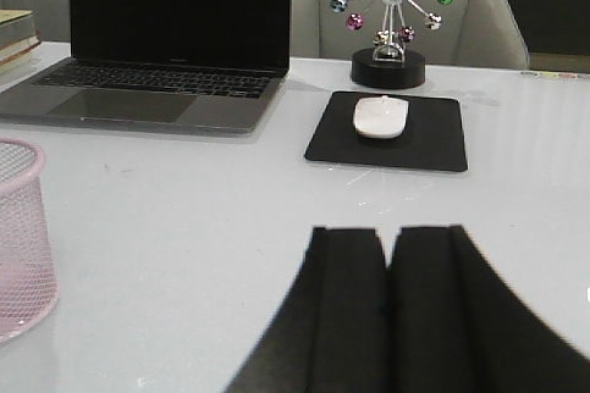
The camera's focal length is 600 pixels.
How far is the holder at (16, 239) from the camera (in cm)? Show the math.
Physical span ≈ 11.6 cm
Edge pixels: (24, 142), (24, 332)
Apparent span = 332 − 142 = 190 px
Depth = focal length × physical span ÷ apparent span = 600 × 11.6 ÷ 190 = 36.6 cm
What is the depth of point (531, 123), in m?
0.722
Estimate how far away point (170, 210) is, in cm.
50.0
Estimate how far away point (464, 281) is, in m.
0.097
